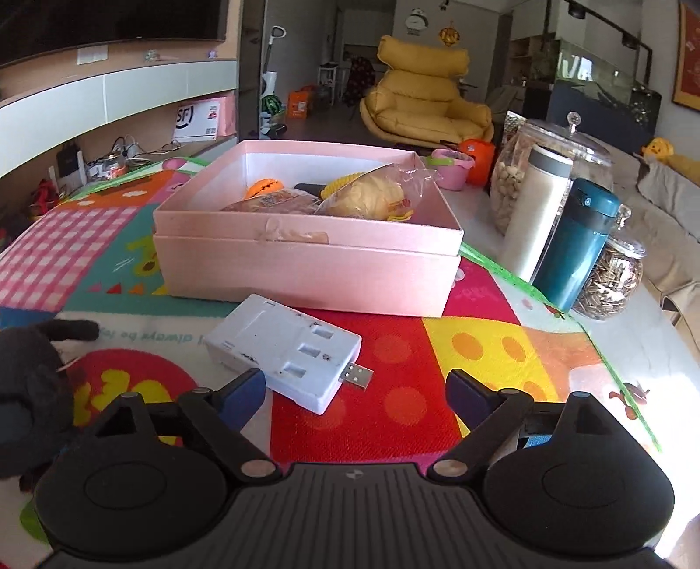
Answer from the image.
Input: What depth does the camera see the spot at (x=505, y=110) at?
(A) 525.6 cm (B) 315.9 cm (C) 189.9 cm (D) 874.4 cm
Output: (B) 315.9 cm
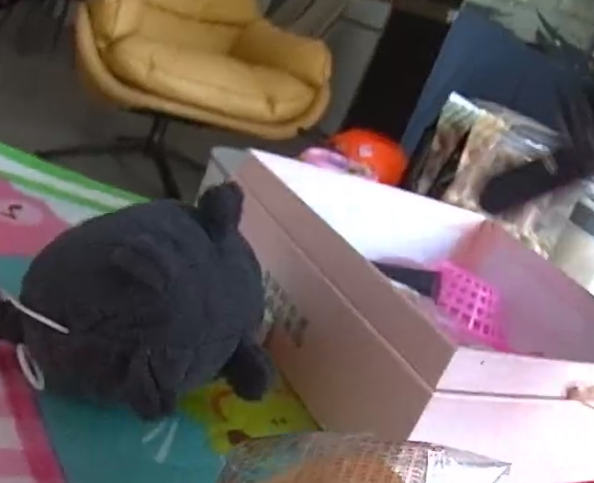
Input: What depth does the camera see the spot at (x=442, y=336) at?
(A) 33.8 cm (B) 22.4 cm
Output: (B) 22.4 cm
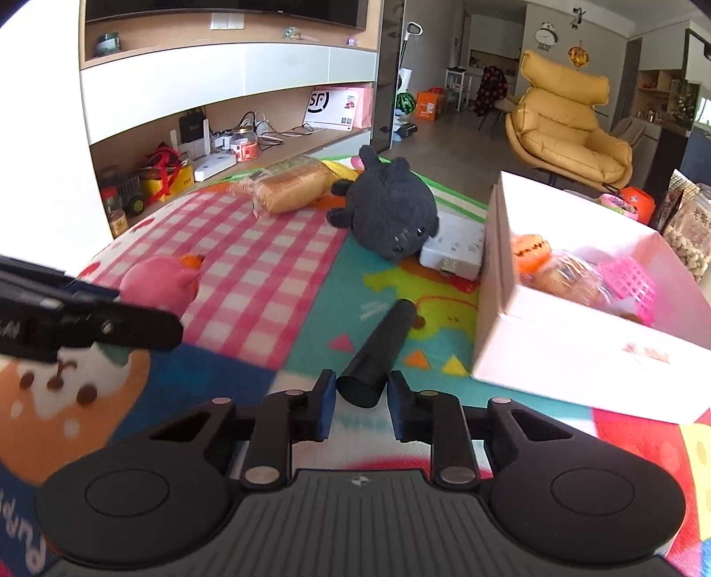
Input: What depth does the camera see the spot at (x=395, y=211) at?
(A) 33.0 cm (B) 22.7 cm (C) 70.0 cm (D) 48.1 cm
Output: (B) 22.7 cm
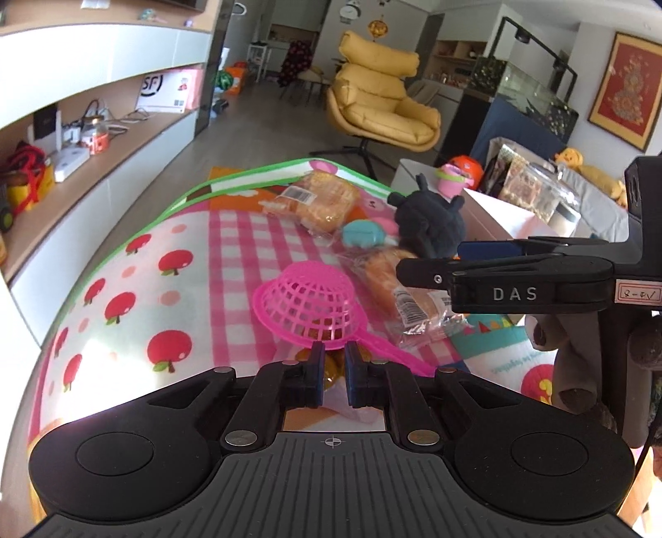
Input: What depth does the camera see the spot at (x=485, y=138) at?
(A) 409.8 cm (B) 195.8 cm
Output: (B) 195.8 cm
